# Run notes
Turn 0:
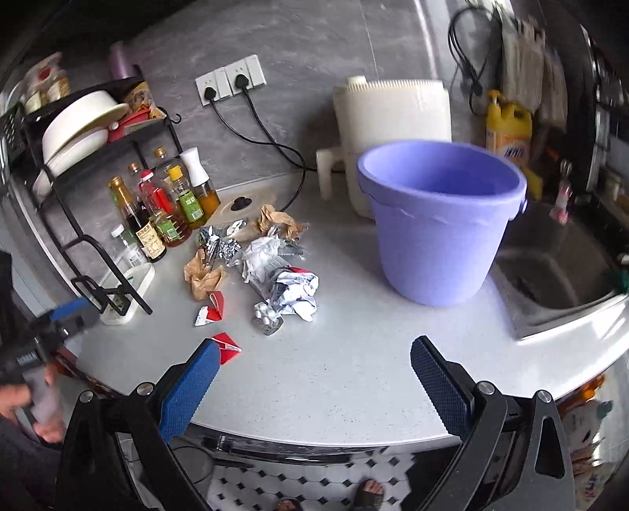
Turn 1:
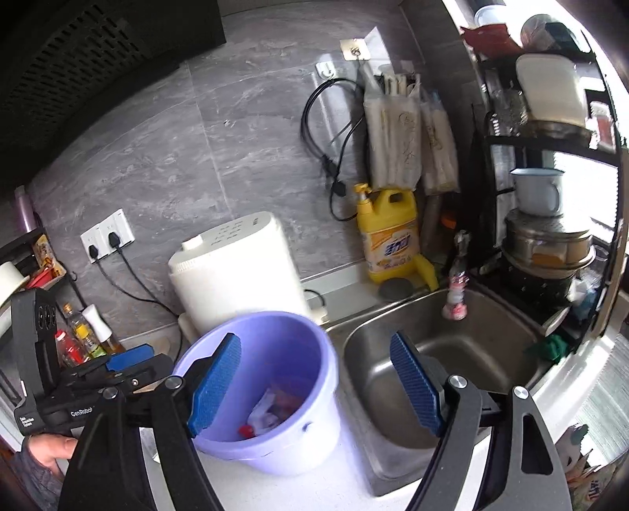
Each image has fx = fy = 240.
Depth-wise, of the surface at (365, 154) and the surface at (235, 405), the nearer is the surface at (235, 405).
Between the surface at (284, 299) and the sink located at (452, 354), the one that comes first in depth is the surface at (284, 299).
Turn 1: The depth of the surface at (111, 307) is 0.511 m.
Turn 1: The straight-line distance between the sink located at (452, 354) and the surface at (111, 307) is 0.935 m.
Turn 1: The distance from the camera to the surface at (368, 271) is 0.585 m.
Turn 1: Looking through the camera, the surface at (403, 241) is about 0.535 m away.
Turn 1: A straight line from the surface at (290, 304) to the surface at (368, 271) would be 0.272 m long.
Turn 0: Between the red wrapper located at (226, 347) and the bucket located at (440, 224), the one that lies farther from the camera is the red wrapper.
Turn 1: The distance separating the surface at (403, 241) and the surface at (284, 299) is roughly 0.324 m.
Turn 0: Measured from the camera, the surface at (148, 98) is 0.412 m away.
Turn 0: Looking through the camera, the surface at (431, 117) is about 0.286 m away.
